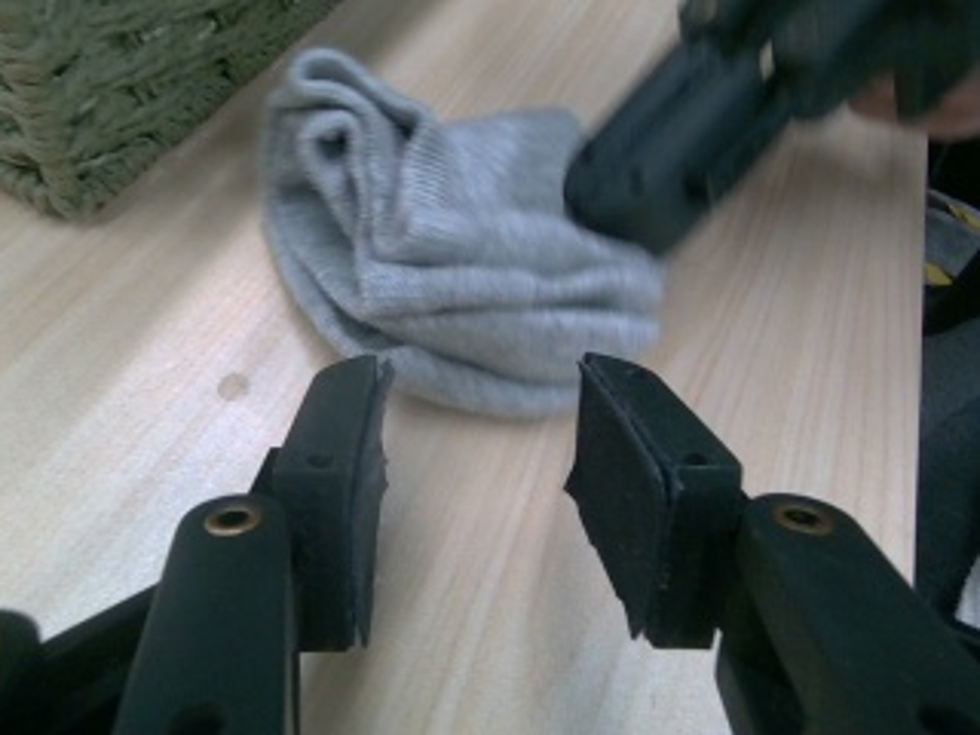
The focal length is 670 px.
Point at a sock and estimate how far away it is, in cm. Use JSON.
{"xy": [457, 261], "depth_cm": 12.6}
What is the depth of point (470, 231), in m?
0.125
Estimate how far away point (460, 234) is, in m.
0.124
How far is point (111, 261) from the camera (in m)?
0.145
